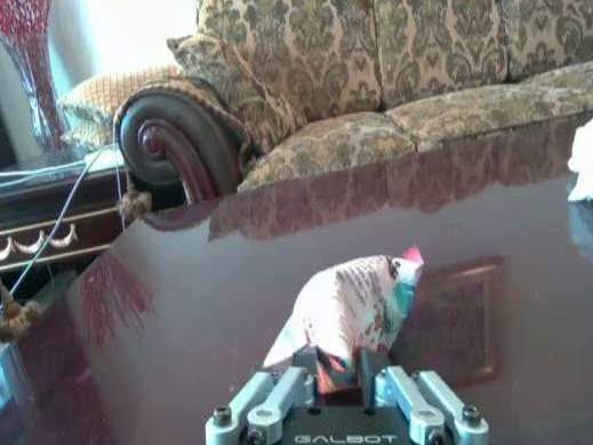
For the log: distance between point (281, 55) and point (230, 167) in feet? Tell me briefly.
The straight-line distance between point (281, 55) and point (230, 167) is 1.9 feet.
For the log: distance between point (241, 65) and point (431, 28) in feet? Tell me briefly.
The straight-line distance between point (241, 65) and point (431, 28) is 2.6 feet.
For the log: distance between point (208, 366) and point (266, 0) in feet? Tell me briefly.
The straight-line distance between point (208, 366) and point (266, 0) is 4.8 feet.
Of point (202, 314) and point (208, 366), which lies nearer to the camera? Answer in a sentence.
Point (202, 314) and point (208, 366) differ in depth, and the closer of them is point (208, 366).
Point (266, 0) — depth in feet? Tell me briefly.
Looking through the camera, point (266, 0) is about 5.0 feet away.
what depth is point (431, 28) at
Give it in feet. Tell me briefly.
The picture puts point (431, 28) at a depth of 4.9 feet.
